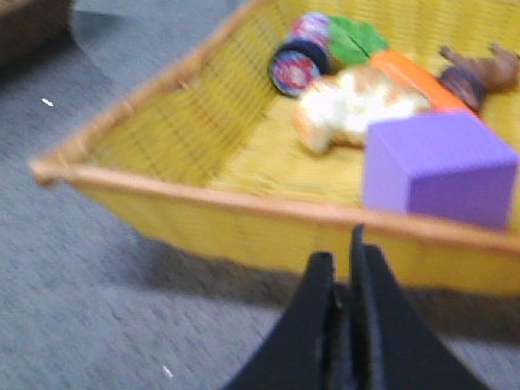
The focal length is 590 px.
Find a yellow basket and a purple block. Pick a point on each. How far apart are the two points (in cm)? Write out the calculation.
Yellow basket: at (196, 159), depth ≈ 37.6 cm
Purple block: at (433, 164), depth ≈ 28.4 cm
Difference across the image ≈ 13.5 cm
Depth difference = 37.6 − 28.4 = 9.2 cm
Distance = √(difference across the image² + depth difference²) = √(13.5² + 9.2²) = 16.3 cm
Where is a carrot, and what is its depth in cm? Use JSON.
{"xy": [400, 68], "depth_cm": 46.0}
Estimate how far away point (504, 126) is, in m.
0.456
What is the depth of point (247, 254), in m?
0.295
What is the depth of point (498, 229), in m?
0.307
